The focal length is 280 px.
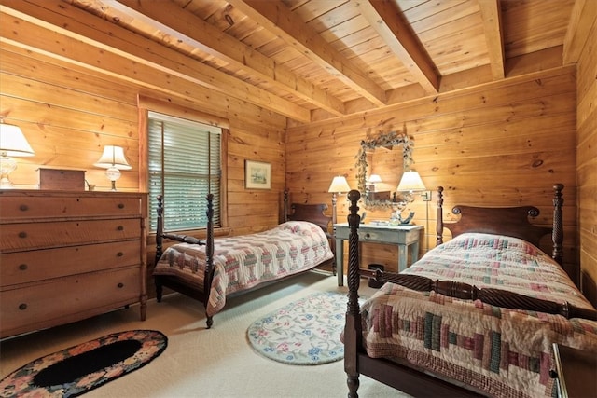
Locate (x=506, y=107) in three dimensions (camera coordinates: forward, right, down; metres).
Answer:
(3.04, 2.26, -0.99)

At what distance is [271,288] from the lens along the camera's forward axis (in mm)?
3551

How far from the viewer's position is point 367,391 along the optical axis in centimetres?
169

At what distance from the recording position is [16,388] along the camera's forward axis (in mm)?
1677

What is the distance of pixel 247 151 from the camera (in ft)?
14.3

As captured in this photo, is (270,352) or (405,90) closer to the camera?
(270,352)

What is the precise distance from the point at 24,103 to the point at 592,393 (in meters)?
3.83

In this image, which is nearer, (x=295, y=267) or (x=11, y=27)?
(x=11, y=27)

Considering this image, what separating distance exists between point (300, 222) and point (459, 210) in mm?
2067

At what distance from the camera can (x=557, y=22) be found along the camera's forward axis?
2307 millimetres

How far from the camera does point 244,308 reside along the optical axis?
2.91 meters

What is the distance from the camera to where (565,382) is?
2.27ft

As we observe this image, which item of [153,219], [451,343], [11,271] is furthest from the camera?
[153,219]

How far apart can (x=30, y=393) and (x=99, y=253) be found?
0.97m

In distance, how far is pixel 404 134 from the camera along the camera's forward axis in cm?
374

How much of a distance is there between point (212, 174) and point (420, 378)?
340 centimetres

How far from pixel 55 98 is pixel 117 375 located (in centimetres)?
253

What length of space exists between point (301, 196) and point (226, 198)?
4.35ft

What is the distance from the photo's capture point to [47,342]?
2215 mm

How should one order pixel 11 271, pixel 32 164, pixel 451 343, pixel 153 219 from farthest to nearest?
1. pixel 153 219
2. pixel 32 164
3. pixel 11 271
4. pixel 451 343

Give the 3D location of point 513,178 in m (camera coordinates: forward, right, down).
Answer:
(2.99, 2.30, -0.22)

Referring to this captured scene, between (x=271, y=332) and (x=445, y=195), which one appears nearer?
(x=271, y=332)

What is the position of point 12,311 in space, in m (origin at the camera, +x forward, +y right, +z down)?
(1.90, -1.94, 0.76)
